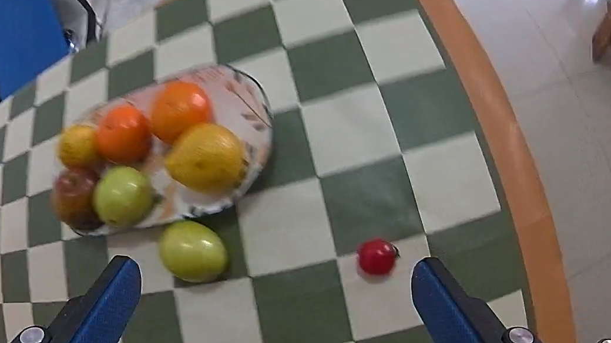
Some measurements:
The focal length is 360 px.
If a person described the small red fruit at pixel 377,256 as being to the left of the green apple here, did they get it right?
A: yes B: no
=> B
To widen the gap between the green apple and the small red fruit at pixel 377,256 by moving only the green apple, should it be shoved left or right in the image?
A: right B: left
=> B
